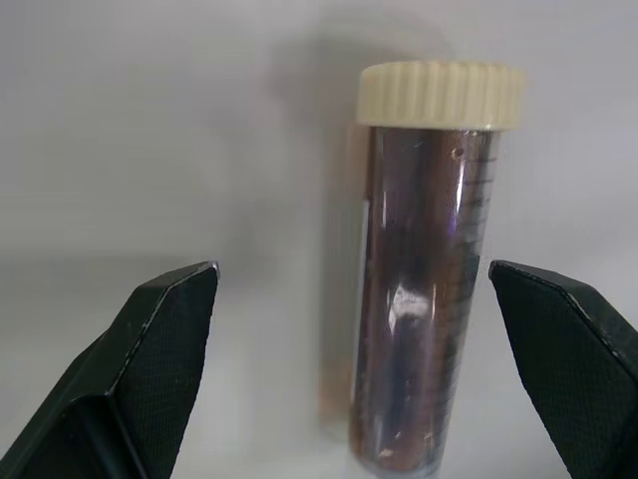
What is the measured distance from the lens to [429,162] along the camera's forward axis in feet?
0.29

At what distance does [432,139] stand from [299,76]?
0.124 feet

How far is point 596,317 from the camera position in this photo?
0.07 metres

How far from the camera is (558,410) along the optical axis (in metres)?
0.07

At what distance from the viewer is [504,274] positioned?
0.09 metres

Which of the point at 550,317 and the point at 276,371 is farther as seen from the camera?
the point at 276,371

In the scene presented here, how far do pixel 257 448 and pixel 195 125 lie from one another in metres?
0.10

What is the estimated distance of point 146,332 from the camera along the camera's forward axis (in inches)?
2.54

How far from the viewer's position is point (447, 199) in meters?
0.09

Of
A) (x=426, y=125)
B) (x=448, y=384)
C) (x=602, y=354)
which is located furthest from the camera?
(x=448, y=384)

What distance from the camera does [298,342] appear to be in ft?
0.40

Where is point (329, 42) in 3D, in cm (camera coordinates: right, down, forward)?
(0.3, -4.9, 9.9)

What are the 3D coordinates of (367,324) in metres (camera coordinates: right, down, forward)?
(0.013, 0.022, 0.104)

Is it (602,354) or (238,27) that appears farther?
(238,27)

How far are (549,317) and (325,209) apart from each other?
60mm

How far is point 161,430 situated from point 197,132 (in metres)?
0.07

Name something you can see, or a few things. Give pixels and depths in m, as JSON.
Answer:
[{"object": "test tube", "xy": [424, 298], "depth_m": 0.095}]

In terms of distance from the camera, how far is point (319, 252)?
0.376 ft
